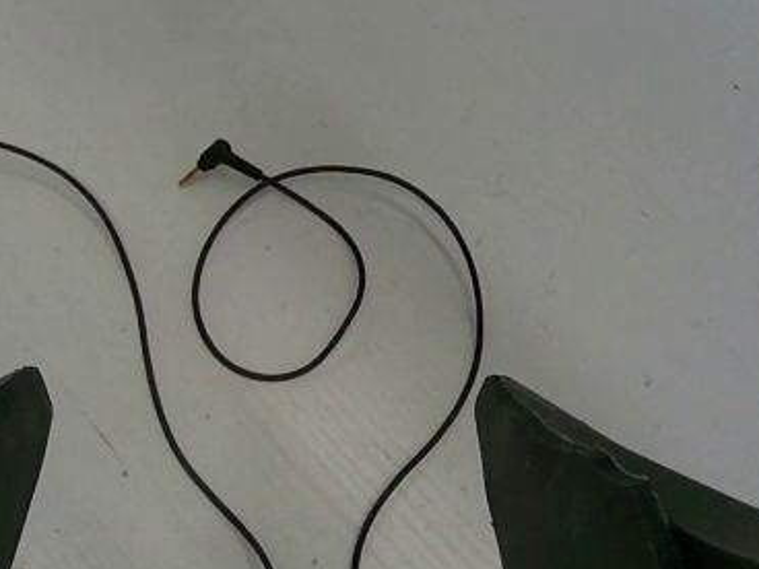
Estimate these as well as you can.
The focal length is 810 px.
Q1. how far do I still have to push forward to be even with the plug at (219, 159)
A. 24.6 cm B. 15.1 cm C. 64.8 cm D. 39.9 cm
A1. B. 15.1 cm

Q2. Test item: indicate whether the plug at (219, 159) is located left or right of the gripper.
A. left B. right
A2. A. left

